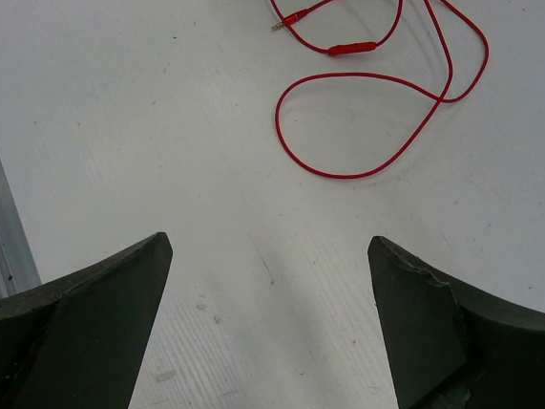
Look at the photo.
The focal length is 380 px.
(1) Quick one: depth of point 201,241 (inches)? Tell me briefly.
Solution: The camera is separated from point 201,241 by 11.4 in.
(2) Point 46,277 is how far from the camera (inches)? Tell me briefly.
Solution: In this image, the depth of point 46,277 is roughly 11.3 in.
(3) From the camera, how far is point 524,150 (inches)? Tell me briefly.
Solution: From the viewpoint of this photo, point 524,150 is 11.9 in away.
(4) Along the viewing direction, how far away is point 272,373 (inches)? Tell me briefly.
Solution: In camera coordinates, point 272,373 has a depth of 10.3 in.
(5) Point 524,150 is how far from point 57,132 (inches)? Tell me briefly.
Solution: From point 57,132 to point 524,150 it is 15.6 in.
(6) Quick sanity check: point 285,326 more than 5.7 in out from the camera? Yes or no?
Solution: yes
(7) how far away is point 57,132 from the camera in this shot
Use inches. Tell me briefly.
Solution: The estimated depth of point 57,132 from the camera is 12.7 in.
